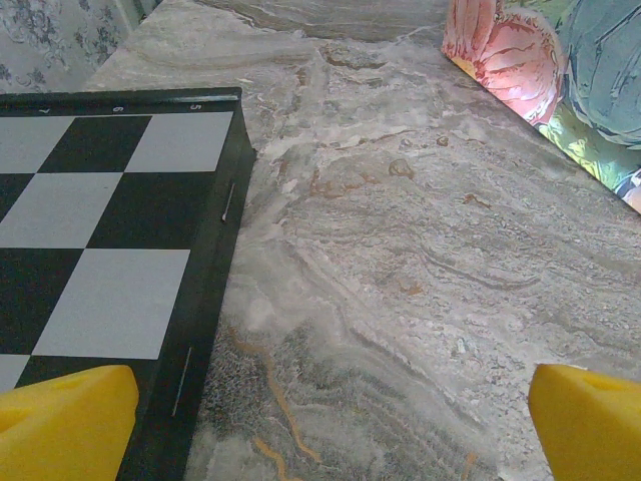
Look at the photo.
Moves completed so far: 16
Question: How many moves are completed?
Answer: 16 moves have been completed so far.

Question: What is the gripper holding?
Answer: Nothing

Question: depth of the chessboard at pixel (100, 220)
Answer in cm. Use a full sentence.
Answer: The image puts the chessboard at pixel (100, 220) at a depth of 15 centimeters.

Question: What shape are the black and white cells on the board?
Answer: They are square.

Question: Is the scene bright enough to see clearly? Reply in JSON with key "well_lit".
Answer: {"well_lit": true}

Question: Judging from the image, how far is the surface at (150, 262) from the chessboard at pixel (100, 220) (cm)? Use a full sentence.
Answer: The segment joining the surface at (150, 262) and the chessboard at pixel (100, 220) has a length of 3 centimeters.

